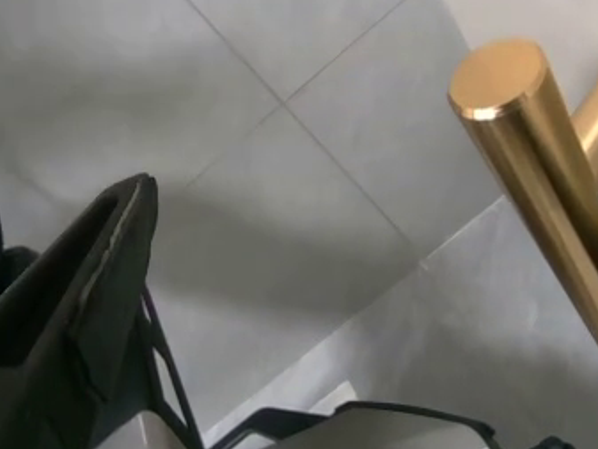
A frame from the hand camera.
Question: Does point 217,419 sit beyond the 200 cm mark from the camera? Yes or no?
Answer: no

